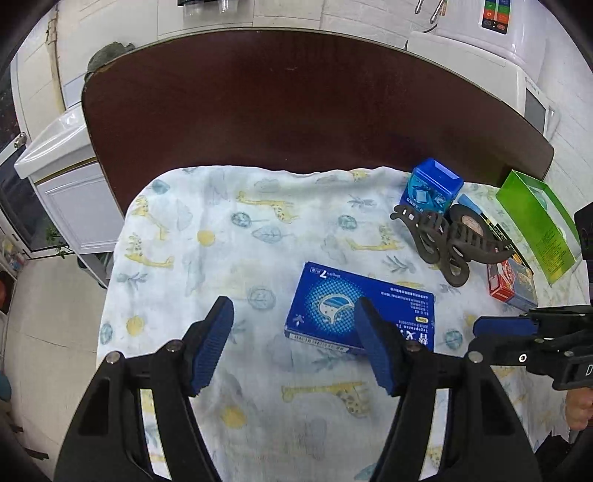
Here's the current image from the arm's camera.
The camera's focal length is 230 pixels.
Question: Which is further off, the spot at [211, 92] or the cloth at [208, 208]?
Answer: It would be the cloth at [208, 208].

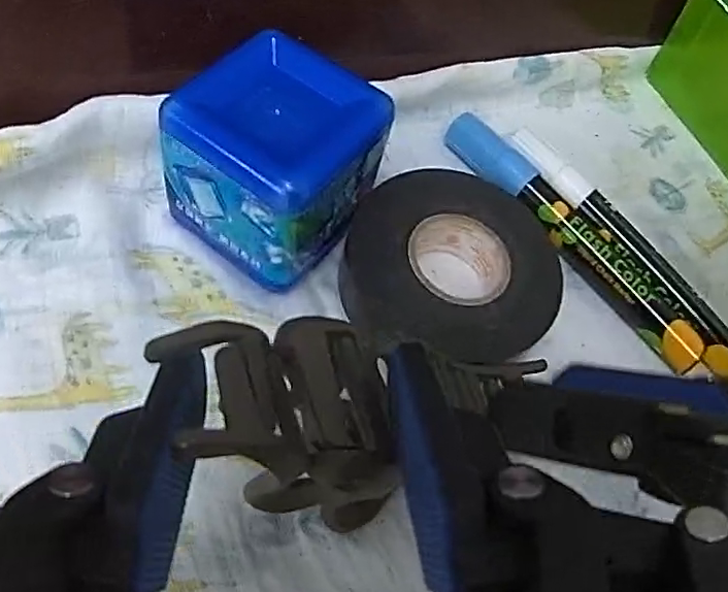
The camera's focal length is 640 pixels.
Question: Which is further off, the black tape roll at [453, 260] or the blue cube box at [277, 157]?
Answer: It would be the black tape roll.

